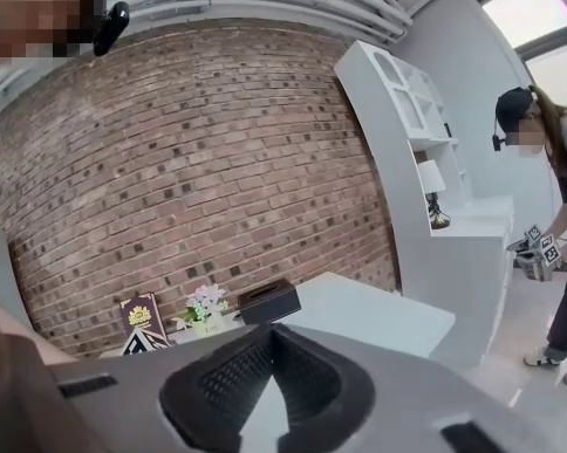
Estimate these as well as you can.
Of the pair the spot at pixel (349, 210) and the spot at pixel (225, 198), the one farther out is the spot at pixel (349, 210).
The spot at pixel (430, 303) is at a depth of 0.865 m.
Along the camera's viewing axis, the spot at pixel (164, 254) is 0.649 m out.
